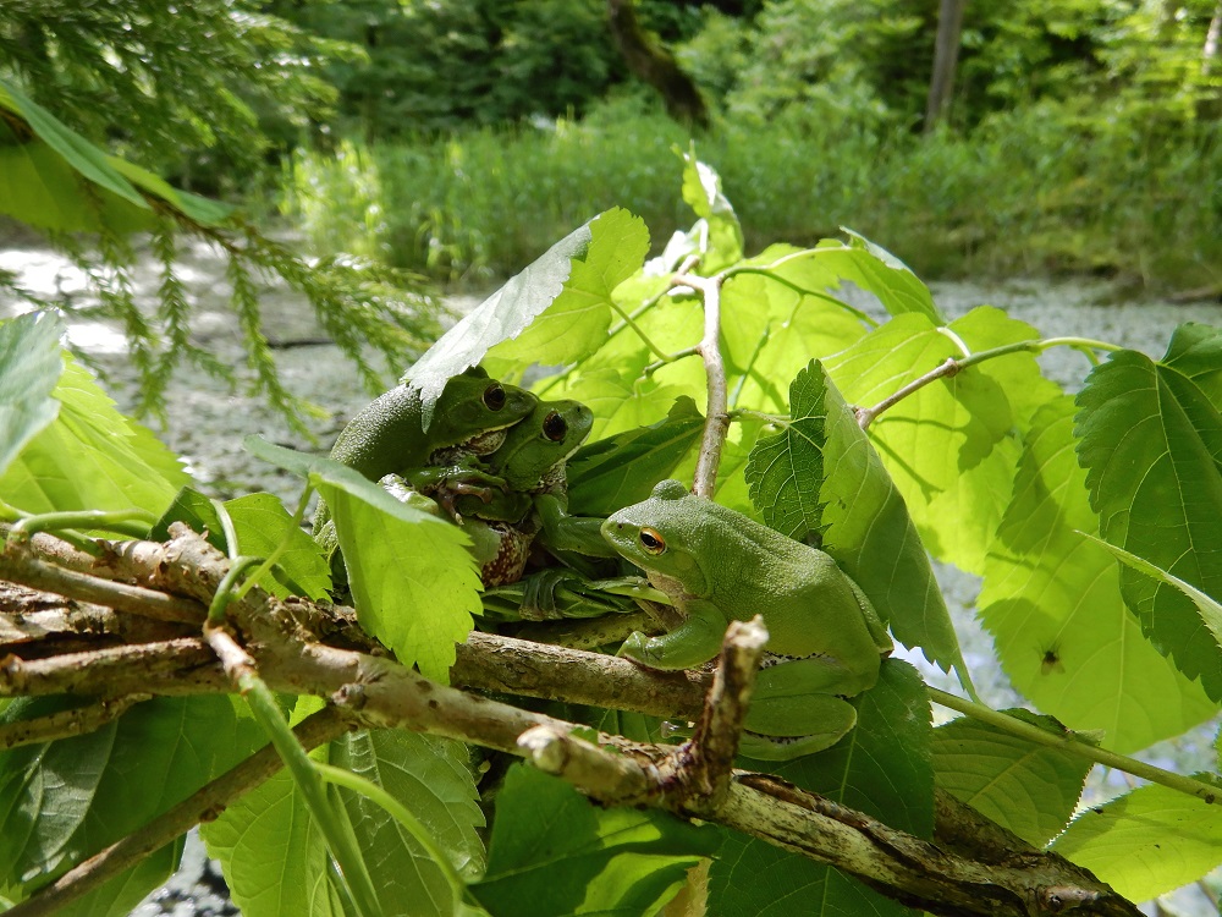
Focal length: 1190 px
closer to viewer the thin twig at x=713, y=383 vs the green tree frog at x=742, y=591: The green tree frog.
the green leaf at x=1074, y=608 depth value: 28 centimeters.
breadth of the green tree frog at x=742, y=591: 3 centimeters.
the green tree frog at x=742, y=591 long side: 6 centimeters.
